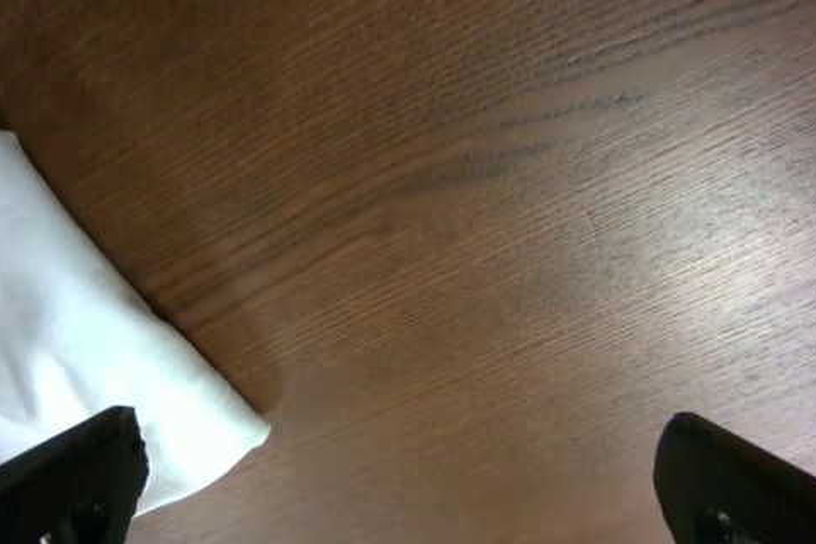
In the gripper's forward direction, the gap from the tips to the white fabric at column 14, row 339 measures 11.0 cm.
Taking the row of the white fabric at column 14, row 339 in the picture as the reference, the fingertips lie below it.
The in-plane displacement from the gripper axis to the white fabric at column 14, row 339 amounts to 15.6 cm left and 5.8 cm down.
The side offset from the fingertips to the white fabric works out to 15.6 cm left.
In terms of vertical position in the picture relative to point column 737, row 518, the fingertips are further up.
